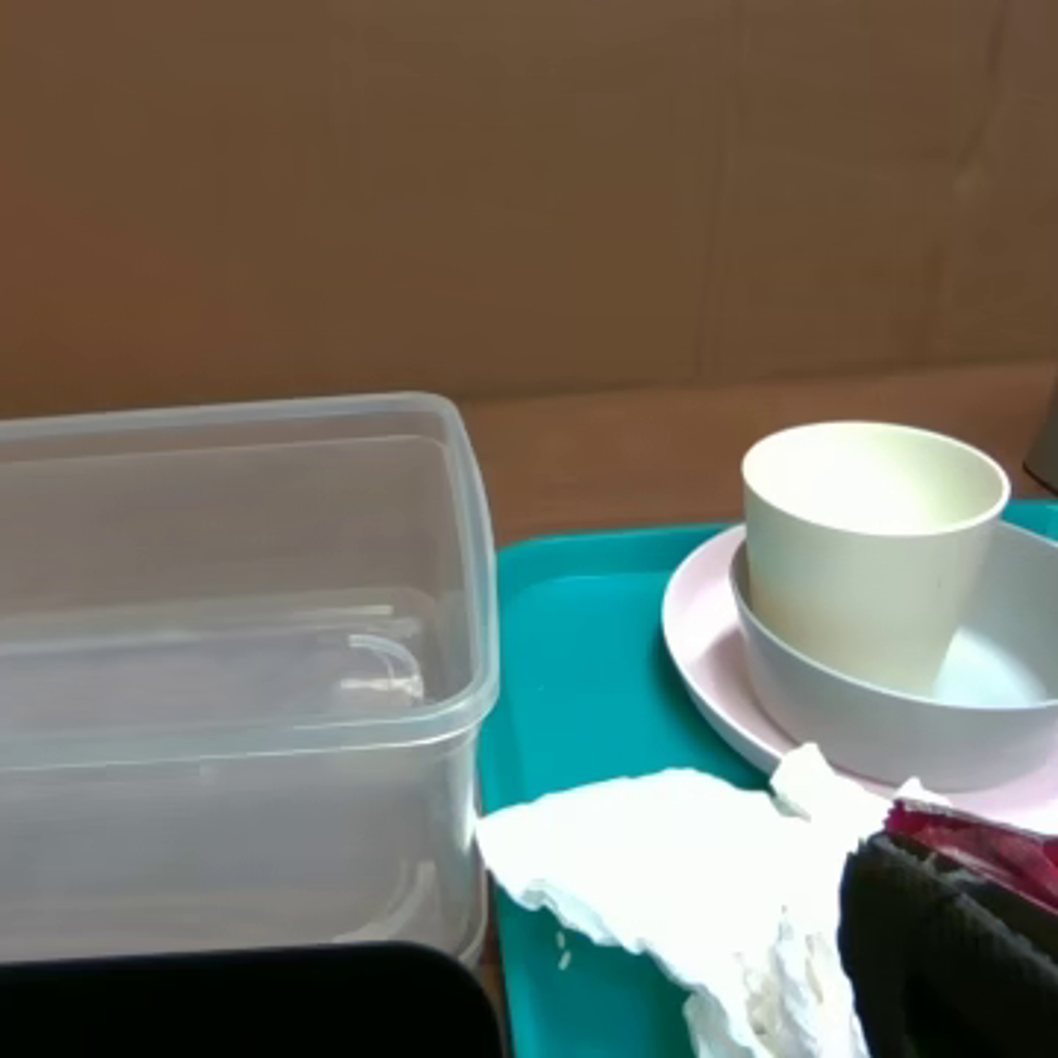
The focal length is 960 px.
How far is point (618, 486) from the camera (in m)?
0.499
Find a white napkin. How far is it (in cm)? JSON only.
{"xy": [677, 865], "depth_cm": 24.7}
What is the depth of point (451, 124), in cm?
52.7
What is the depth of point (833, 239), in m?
0.558
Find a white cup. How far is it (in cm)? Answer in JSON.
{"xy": [874, 498], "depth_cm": 31.4}
